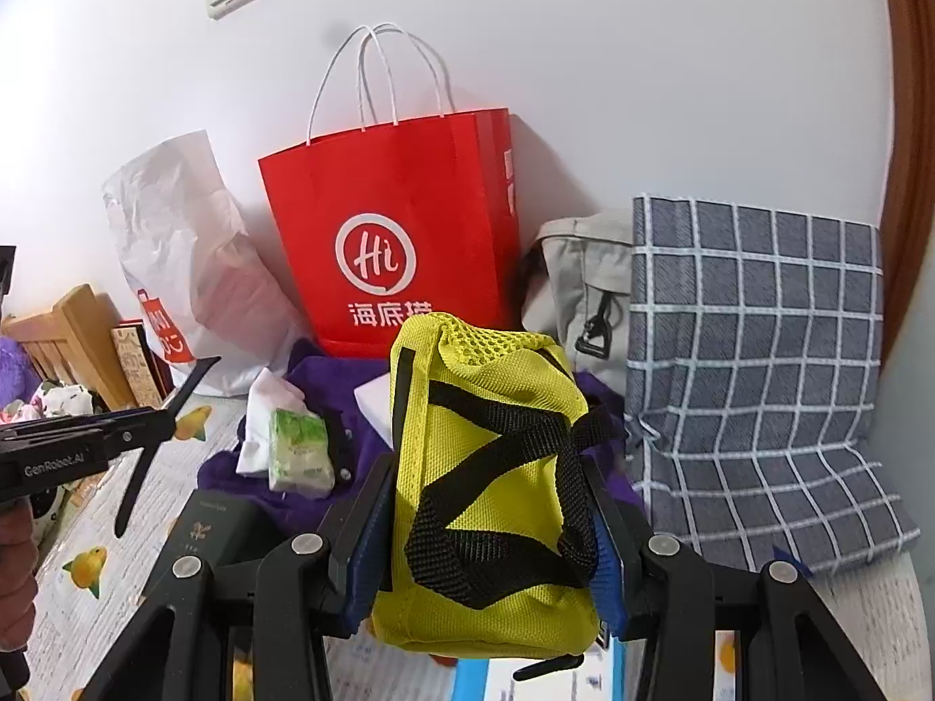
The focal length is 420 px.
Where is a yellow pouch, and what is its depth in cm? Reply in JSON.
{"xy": [494, 550], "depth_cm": 9.2}
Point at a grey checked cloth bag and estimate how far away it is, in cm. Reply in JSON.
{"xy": [754, 332], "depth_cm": 28.3}
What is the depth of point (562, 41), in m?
0.319
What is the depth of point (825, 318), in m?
0.274
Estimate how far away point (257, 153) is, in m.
0.435
